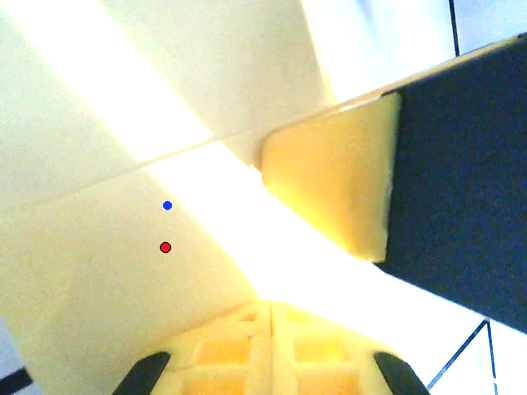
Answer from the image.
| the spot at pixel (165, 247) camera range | 3 inches. |
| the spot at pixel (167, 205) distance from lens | 3 inches. |
